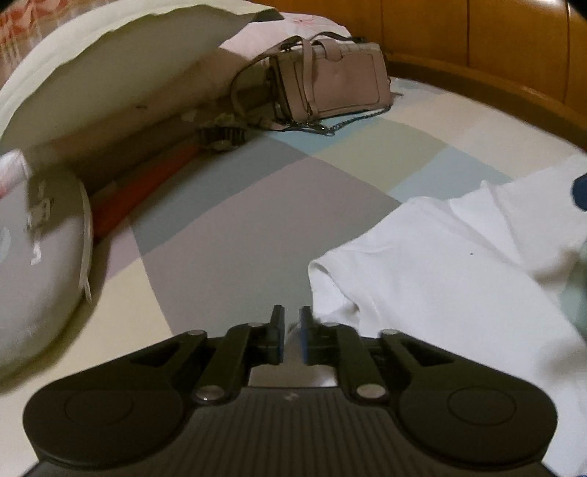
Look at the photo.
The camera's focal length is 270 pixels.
**Question:** what depth is the point at (x=71, y=154) at
No need to be exact. Tell me briefly.
**Answer:** It's 30 cm away.

**Question:** what depth is the point at (x=213, y=77) at
No need to be exact. Tell me briefly.
**Answer:** It's 40 cm away.

**Question:** what depth is the point at (x=199, y=249) at
No need to be exact. Tell me briefly.
**Answer:** It's 25 cm away.

